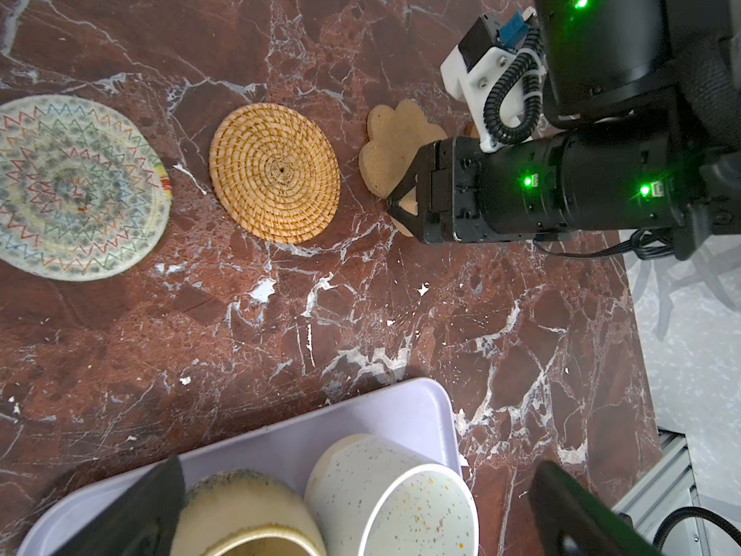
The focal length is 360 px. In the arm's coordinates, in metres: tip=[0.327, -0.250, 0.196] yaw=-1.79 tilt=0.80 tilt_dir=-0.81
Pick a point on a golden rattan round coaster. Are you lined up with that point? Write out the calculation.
Golden rattan round coaster: pixel (273, 169)
Spot straight below the gripper: (218, 397)
Offset right in the image ~ 0.031 m
Offset up in the image ~ 0.162 m
Image right, in the arm's axes = (cos(yaw), sin(yaw)) = (cos(-1.79), sin(-1.79)) = (-0.217, -0.976)
Image up, in the arm's axes = (-sin(yaw), cos(yaw)) = (0.976, -0.217)
Move = offset right * image right + offset up * image up = 0.031 * (-0.217, -0.976) + 0.162 * (0.976, -0.217) = (0.151, -0.065) m
Target = tip + move = (0.327, -0.250) + (0.151, -0.065) = (0.478, -0.315) m
Distance to move = sqrt(0.151**2 + (-0.065)**2) = 0.164 m
Lined up (within 0.02 m)? 0.164 >= 0.02, so no
